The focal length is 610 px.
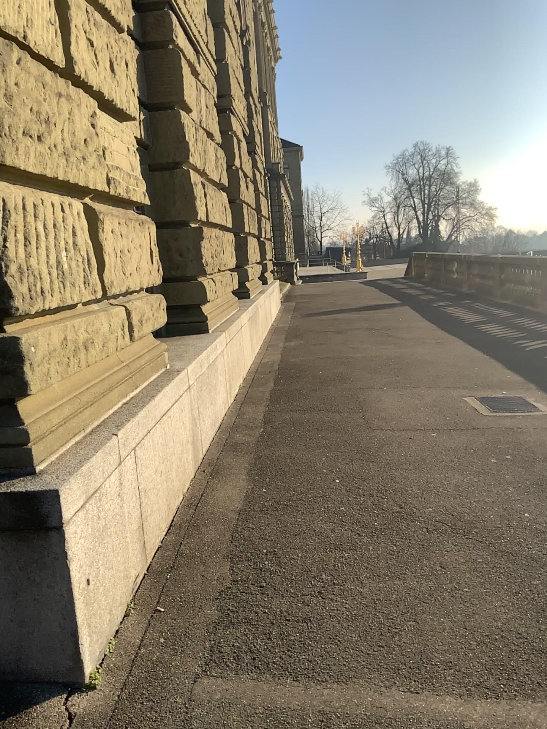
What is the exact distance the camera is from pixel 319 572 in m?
2.79

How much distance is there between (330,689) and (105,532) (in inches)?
38.9

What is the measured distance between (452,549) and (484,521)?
379mm

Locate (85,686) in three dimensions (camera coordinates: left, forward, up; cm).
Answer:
(64, 208, -113)

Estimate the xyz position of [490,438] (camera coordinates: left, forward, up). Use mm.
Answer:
(-1624, 4527, -612)

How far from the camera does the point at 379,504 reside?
350 centimetres

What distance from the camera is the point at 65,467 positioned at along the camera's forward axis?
2.23 m

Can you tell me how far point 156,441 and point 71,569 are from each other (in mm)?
1091

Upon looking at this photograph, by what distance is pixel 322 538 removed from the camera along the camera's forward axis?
3121mm

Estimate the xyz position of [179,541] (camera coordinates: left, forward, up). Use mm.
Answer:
(479, 3135, -953)

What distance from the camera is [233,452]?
4.53 m

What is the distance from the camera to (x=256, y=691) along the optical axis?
2.04 m

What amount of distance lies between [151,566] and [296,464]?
1510mm

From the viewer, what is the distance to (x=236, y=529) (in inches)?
128

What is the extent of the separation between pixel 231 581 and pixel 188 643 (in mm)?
461

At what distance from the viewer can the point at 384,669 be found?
214cm

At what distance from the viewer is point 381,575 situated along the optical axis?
8.98 feet
